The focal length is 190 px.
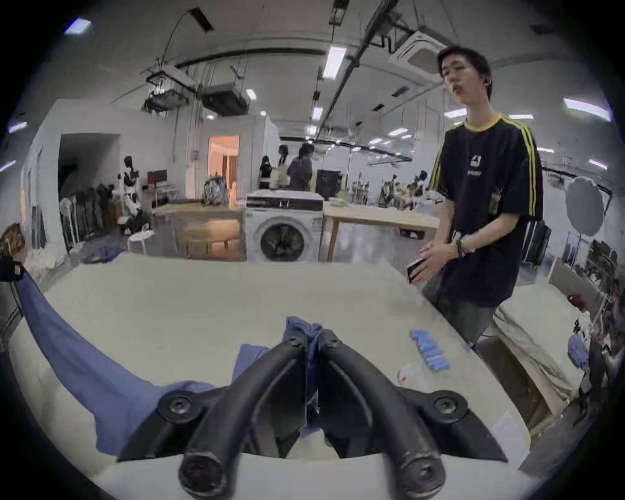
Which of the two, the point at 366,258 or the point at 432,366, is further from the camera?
the point at 366,258

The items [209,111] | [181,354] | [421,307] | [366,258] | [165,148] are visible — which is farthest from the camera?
[209,111]

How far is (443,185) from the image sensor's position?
57.6 centimetres

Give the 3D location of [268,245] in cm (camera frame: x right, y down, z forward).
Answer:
(-35.6, -3.9, 146.1)

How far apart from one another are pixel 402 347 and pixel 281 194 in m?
1.311

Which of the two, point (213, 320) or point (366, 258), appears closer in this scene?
point (213, 320)

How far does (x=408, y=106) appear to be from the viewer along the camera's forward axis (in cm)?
499.0

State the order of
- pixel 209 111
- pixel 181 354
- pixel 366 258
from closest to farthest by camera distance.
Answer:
pixel 181 354, pixel 366 258, pixel 209 111

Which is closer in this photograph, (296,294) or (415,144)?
(296,294)

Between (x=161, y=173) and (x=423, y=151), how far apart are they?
820.2 centimetres

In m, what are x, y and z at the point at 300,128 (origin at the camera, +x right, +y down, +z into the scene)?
(-0.491, -5.253, 6.858)

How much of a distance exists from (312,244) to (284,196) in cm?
44.0

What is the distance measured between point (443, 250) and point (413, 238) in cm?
374.0

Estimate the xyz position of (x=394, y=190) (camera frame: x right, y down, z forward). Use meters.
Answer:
(2.855, -2.072, 5.835)

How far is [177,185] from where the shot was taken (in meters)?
4.632

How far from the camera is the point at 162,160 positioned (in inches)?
157.51

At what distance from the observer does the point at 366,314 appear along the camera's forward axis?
0.619 metres

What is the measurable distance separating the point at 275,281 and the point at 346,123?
8.525 metres

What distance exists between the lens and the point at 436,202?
11.404 ft

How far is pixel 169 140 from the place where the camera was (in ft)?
13.096

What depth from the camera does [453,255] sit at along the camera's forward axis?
1.668 ft

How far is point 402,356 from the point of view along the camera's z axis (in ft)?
1.451

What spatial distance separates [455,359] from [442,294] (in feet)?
0.967
